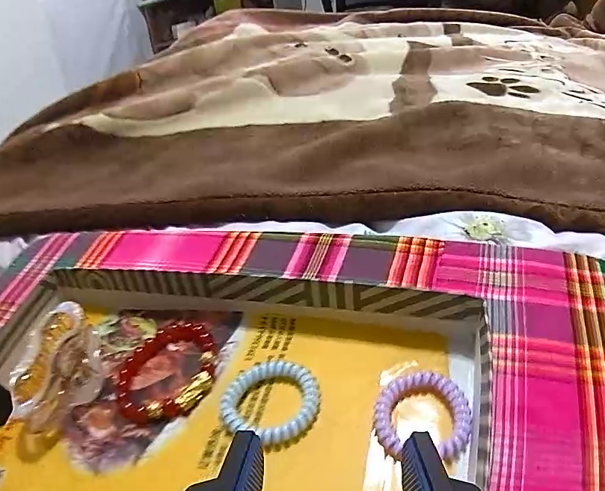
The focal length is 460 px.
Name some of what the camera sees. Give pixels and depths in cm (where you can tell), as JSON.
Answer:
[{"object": "purple coil band", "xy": [423, 414]}, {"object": "bag", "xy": [59, 375], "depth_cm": 24.3}, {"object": "blue coil band", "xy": [270, 401]}, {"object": "red bracelet", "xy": [167, 371]}]

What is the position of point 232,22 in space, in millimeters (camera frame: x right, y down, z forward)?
(-252, -809, 1502)

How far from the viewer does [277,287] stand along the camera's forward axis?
0.931 feet

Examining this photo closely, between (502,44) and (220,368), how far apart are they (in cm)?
123.1

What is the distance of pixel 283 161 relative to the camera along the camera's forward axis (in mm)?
584

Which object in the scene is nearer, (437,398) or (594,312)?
(437,398)

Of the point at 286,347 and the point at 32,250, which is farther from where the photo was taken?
the point at 32,250

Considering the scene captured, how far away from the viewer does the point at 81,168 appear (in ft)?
2.133

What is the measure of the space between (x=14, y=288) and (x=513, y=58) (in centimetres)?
108.8

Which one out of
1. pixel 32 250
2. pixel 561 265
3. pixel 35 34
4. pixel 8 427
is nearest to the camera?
pixel 8 427

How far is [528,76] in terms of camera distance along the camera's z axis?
845mm

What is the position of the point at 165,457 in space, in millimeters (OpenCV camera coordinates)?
(-76, 111, 220)

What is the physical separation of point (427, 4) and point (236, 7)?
3.126 ft

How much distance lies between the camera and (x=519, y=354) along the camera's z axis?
0.806 feet

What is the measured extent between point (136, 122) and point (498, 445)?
2.384ft

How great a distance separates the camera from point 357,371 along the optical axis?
251mm

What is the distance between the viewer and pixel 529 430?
205 mm

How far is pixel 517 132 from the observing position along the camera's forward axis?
614 mm
